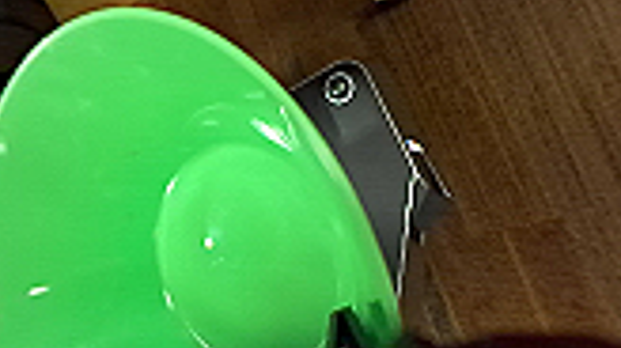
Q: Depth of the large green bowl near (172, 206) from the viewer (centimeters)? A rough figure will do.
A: 18 cm
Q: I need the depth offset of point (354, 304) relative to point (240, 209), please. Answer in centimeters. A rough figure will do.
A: -3 cm
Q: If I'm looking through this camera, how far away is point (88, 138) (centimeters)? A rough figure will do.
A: 17 cm
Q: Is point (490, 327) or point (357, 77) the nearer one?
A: Point (357, 77)
